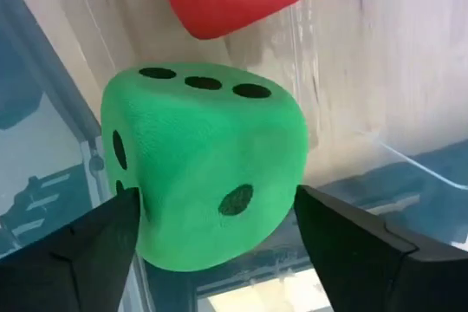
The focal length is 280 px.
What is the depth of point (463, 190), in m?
0.235
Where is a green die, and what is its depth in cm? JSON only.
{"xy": [203, 165], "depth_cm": 9.8}
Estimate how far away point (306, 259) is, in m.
0.263
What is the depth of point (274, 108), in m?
0.109
